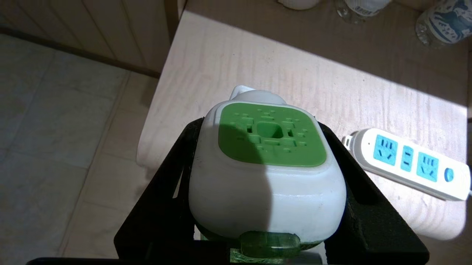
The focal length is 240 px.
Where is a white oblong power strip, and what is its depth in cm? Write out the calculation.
Location: (409, 163)
Endpoints: (400, 182), (414, 143)
Size in pixels = sqrt((414 - 400)^2 + (182 - 143)^2) = 41 px
Real size ≈ 5.5 cm
Distance = focal length * real size / size in pixels = 240 * 5.5 / 41 = 32.2 cm
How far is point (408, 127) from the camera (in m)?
0.355
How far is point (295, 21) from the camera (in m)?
0.357
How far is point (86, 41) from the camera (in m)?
0.949
